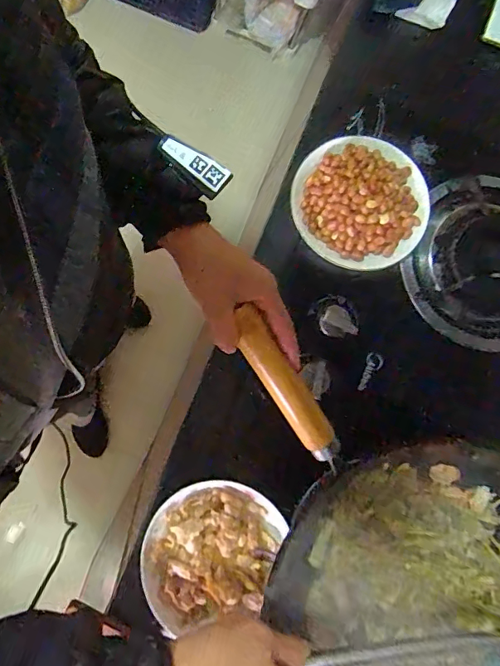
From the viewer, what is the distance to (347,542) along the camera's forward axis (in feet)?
1.885

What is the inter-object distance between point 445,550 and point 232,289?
1.238 ft

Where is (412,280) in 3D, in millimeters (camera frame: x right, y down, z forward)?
(211, -82, 666)

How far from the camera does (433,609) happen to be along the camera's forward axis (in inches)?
22.71

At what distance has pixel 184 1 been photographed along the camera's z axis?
119.1 cm

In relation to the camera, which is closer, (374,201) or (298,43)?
(374,201)

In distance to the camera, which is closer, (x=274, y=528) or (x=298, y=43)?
(x=274, y=528)

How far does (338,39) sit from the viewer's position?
121.2cm

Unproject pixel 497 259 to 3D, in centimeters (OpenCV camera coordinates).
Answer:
(32.0, -11.1, 67.1)

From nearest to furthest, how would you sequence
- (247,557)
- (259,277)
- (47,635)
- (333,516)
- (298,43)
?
(47,635)
(259,277)
(333,516)
(247,557)
(298,43)

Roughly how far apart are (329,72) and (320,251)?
995mm

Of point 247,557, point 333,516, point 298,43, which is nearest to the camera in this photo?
point 333,516

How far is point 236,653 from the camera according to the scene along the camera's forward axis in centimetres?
38.1

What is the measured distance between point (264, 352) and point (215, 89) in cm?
143.2

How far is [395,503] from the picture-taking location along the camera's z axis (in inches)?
22.47

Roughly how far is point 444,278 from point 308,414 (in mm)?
315

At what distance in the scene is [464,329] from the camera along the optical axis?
675 mm

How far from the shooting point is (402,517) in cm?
57.0

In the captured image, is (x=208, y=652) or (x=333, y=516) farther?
(x=333, y=516)

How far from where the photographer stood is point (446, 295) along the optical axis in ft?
2.191

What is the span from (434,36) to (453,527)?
3.678ft

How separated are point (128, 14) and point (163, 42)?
0.506ft

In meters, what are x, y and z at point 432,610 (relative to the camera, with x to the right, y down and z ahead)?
(0.172, 0.260, 0.577)
